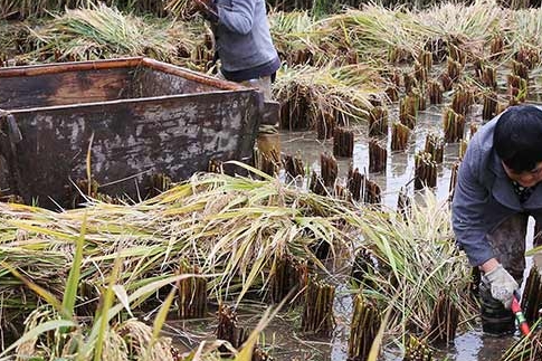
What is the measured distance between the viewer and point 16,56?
360 inches

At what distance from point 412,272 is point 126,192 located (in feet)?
5.59

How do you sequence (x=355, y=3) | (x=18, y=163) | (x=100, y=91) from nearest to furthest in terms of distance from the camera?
(x=18, y=163)
(x=100, y=91)
(x=355, y=3)

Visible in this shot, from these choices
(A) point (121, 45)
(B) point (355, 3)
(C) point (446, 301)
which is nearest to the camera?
(C) point (446, 301)

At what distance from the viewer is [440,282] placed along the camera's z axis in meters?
4.09

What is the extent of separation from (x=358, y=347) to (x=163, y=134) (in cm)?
186

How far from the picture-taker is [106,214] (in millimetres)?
4412

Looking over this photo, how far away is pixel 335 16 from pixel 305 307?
19.0ft

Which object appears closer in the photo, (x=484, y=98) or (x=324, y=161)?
(x=324, y=161)

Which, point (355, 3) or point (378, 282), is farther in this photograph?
point (355, 3)

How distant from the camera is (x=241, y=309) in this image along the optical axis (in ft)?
13.8

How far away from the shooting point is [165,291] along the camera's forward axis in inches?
167

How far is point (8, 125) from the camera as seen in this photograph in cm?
477

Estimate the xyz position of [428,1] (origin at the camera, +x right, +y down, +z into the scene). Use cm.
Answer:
(161, -183, 1051)

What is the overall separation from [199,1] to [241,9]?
23cm

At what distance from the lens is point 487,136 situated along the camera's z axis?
362cm

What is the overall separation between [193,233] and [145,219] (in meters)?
0.24

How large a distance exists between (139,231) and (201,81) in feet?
5.12

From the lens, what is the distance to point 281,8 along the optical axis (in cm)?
1043

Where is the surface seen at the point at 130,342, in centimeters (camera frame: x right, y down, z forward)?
(-30, 35, 220)

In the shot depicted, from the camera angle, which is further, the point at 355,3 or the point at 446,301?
the point at 355,3

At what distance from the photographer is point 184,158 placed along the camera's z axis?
5.24 metres

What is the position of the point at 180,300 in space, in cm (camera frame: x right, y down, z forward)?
(-36, 48, 408)
